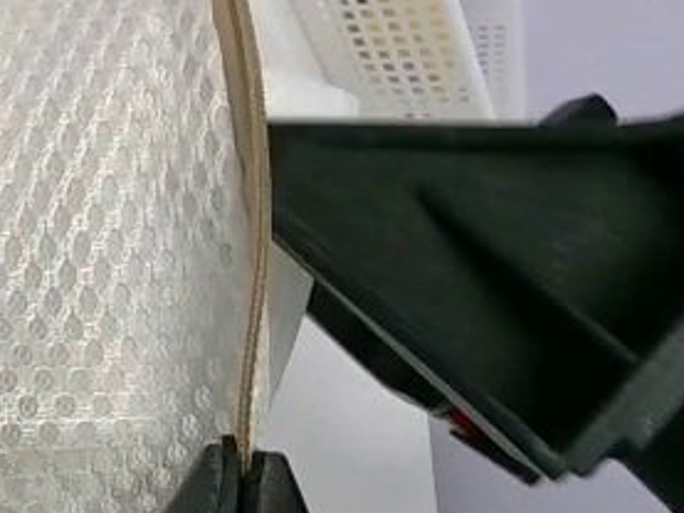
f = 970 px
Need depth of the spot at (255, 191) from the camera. ~165 millimetres
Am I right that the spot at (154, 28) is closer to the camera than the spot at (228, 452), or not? no
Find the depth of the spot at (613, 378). ~165 millimetres
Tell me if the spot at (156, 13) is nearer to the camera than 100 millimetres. no
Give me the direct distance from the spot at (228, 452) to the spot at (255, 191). ~48 millimetres
